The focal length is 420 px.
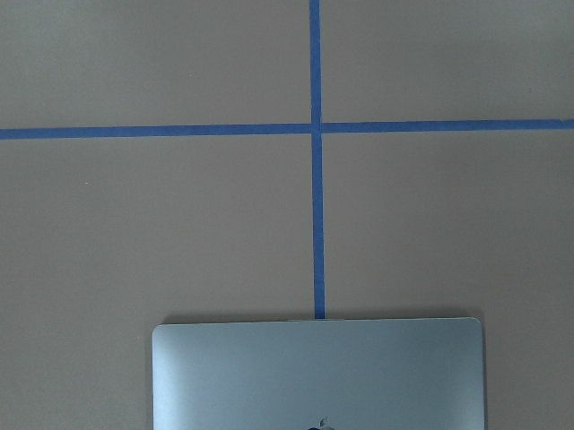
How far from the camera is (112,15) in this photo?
1.316 feet

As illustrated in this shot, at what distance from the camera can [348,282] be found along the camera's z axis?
0.39 m

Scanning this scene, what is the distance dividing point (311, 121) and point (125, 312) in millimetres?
253

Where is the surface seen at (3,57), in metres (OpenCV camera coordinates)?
(-0.275, -0.155, 0.401)

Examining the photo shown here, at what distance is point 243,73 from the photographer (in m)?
0.40

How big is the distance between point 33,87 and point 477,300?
0.47 meters

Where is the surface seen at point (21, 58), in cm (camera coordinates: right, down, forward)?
(-25.7, -15.4, 40.1)

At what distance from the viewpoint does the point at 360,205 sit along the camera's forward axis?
1.296 ft

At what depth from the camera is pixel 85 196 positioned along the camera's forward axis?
397mm

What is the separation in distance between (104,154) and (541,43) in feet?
1.41

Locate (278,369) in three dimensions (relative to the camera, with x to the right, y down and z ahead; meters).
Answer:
(-0.008, 0.140, 0.383)

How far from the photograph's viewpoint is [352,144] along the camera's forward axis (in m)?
0.40

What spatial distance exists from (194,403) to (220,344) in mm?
59

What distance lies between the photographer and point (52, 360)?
1.287 ft

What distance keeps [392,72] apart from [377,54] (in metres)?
0.02

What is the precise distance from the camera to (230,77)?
0.40 m

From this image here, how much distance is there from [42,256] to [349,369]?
12.08 inches

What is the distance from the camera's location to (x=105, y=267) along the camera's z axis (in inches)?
15.54
